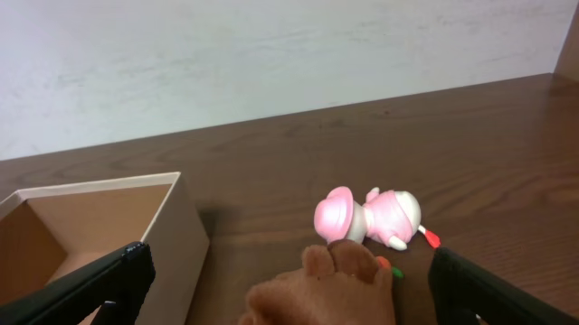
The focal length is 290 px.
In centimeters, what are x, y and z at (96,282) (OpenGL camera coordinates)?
(-4.7, -3.0, -7.1)

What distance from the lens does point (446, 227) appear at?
313mm

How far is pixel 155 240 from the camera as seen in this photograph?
233 millimetres

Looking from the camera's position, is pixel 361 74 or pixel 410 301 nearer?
pixel 410 301

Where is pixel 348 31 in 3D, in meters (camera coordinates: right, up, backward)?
(0.115, 0.242, -0.543)

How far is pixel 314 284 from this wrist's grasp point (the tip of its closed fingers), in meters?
0.10

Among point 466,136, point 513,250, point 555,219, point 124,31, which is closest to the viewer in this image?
point 513,250

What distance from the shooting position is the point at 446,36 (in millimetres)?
556

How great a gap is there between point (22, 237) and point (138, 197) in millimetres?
133

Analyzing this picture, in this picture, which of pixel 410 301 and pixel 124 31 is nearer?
pixel 410 301

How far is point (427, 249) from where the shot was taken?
29.3 cm

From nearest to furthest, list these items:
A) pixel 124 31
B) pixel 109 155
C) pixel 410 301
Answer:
pixel 410 301 → pixel 124 31 → pixel 109 155

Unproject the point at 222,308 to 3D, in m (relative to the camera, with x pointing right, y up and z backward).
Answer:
(-0.061, -0.138, -0.274)

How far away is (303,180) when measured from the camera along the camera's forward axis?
1.396 feet

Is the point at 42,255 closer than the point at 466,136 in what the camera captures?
Yes

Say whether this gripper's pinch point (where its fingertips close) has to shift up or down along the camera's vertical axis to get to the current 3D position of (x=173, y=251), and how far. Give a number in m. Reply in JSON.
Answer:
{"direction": "down", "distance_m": 0.045}

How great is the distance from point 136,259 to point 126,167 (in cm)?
51.8

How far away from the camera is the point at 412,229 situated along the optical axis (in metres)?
0.28

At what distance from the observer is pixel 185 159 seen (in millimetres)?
530

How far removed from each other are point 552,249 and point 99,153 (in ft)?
2.40

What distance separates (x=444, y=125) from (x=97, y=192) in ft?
1.67

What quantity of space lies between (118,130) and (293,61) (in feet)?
1.30

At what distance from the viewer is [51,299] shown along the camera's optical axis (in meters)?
0.06

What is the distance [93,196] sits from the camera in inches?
12.08

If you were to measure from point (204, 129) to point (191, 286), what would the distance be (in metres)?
0.40

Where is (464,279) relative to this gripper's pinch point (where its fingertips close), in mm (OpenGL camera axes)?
(47, 3, 18)

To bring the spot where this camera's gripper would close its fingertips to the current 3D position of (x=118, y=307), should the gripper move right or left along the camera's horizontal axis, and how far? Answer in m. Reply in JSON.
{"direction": "left", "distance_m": 0.047}
